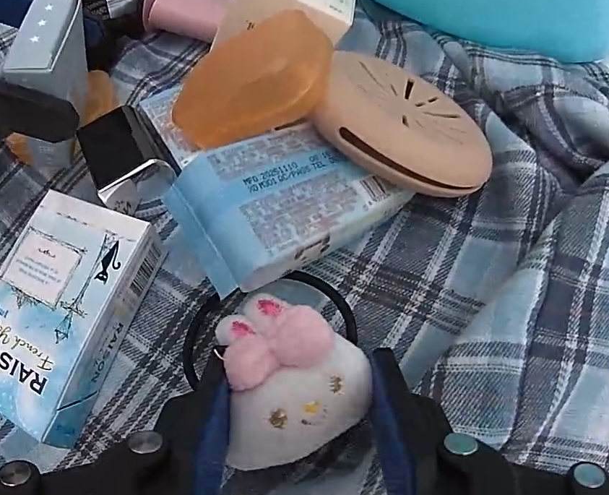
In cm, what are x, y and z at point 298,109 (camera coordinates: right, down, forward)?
(-0.2, -4.3, 13.4)

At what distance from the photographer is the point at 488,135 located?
0.17m

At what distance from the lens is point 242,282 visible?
12.8cm

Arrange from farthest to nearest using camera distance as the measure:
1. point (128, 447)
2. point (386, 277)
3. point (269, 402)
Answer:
point (386, 277) → point (269, 402) → point (128, 447)

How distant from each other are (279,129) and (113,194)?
6.7 cm

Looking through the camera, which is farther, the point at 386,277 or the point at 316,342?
the point at 386,277

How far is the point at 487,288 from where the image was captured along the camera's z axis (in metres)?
0.16

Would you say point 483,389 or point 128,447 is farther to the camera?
point 483,389

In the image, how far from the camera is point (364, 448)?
0.12m

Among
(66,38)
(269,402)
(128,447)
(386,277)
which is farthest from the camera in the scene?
(386,277)

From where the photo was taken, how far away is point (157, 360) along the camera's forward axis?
15.3 cm

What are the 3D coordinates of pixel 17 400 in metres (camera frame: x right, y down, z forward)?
(-0.097, 0.052, 0.122)

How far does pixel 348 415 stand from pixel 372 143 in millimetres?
80

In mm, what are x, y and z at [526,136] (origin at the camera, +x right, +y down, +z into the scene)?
(97, -48, 173)

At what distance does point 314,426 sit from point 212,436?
0.089 ft

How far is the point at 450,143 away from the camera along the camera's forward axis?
14.9cm

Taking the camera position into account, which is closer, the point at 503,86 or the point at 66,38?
the point at 66,38

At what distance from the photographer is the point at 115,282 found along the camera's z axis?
14.3 cm

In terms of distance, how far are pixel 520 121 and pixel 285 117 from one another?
0.11 metres

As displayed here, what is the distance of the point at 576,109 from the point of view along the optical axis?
0.15m

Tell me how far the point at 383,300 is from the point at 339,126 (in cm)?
6.5

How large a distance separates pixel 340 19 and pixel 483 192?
94 mm

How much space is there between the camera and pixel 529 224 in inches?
5.93
